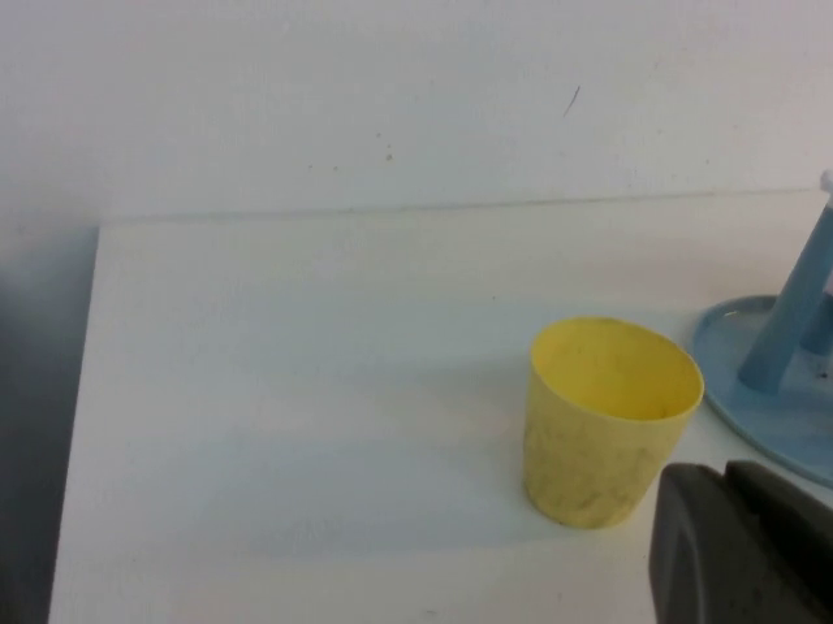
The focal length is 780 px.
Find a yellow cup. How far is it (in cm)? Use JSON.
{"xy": [611, 417], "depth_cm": 33.7}
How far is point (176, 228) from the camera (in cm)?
61.9
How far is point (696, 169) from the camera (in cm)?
70.8
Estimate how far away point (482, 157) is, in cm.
65.6
